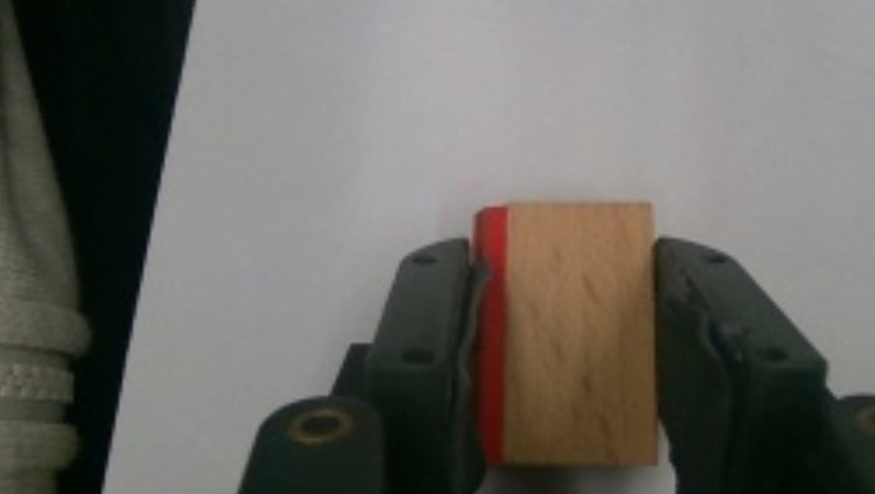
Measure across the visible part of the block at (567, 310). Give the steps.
Physical size ≈ 3.0 cm
Edge pixels: (567, 204), (567, 464)
Size in pixels = 464 − 204 = 260 px
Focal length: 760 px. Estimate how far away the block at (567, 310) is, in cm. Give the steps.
Distance = focal length × physical size / size in pixels = 760 × 3.0 / 260 = 8.8 cm
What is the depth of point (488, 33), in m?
0.129
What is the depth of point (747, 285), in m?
0.081
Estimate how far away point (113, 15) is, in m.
0.213
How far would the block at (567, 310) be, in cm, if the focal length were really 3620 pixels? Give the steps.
Distance = focal length × physical size / size in pixels = 3620 × 3.0 / 260 = 41.8 cm
